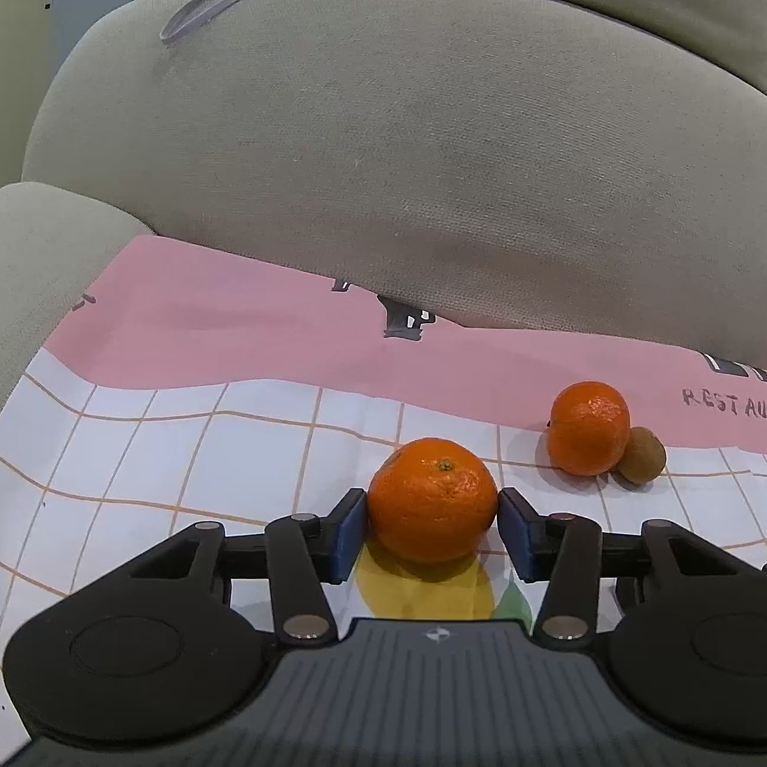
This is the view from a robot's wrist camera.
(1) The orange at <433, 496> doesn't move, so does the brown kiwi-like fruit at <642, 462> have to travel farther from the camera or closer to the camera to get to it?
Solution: closer
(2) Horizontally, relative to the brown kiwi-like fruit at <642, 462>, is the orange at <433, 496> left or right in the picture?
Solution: left
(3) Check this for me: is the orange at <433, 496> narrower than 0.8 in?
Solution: no
